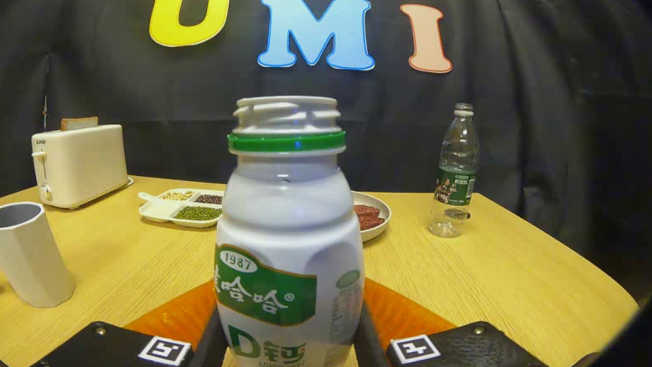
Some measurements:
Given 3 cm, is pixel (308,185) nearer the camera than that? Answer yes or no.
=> No.
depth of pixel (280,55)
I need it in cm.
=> 72.6 cm.
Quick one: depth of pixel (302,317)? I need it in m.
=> 0.074 m.
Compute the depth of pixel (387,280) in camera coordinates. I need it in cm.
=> 28.8 cm.
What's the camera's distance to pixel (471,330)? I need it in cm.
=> 7.1 cm.
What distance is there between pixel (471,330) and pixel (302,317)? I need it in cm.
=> 5.9 cm.
